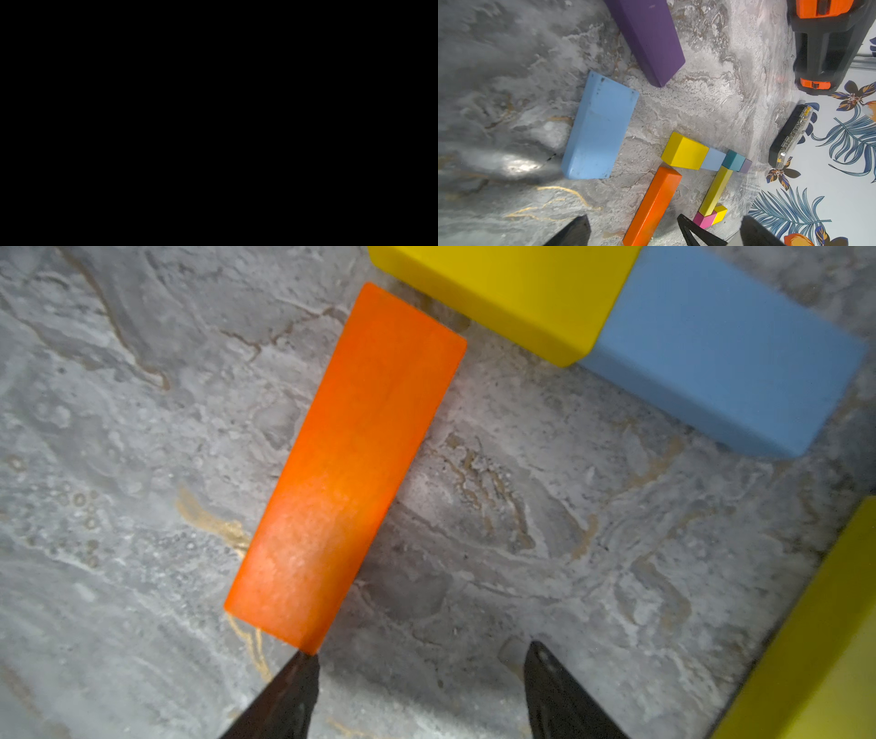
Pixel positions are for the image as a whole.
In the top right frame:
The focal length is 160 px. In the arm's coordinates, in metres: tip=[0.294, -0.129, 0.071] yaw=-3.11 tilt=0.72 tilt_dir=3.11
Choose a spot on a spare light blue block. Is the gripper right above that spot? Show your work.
Spare light blue block: at (597, 128)
Where the gripper would land: (616, 171)
Gap right in the picture ~ -0.013 m
Gap up in the picture ~ 0.047 m
Picture right, in the arm's axes = (cos(yaw), sin(yaw)) = (cos(-3.11), sin(-3.11)) = (-1.000, -0.032)
Picture up, in the arm's axes = (-sin(yaw), cos(yaw)) = (0.032, -1.000)
Move = gap right * picture right + gap up * picture up = -0.013 * (-1.000, -0.032) + 0.047 * (0.032, -1.000) = (0.015, -0.047) m
Target = tip + move = (0.294, -0.129) + (0.015, -0.047) = (0.309, -0.176) m
Distance to move = sqrt(0.015**2 + (-0.047)**2) = 0.049 m
Lined up (within 0.02 m)? 0.049 >= 0.02, so no
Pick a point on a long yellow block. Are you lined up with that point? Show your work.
Long yellow block: at (715, 191)
Where the gripper would land: (616, 171)
Gap right in the picture ~ 0.158 m
Gap up in the picture ~ -0.124 m
Picture right, in the arm's axes = (cos(yaw), sin(yaw)) = (cos(-3.11), sin(-3.11)) = (-1.000, -0.032)
Picture up, in the arm's axes = (-sin(yaw), cos(yaw)) = (0.032, -1.000)
Move = gap right * picture right + gap up * picture up = 0.158 * (-1.000, -0.032) + (-0.124) * (0.032, -1.000) = (-0.162, 0.119) m
Target = tip + move = (0.294, -0.129) + (-0.162, 0.119) = (0.132, -0.010) m
Distance to move = sqrt((-0.162)**2 + 0.119**2) = 0.201 m
Lined up (within 0.02 m)? 0.201 >= 0.02, so no
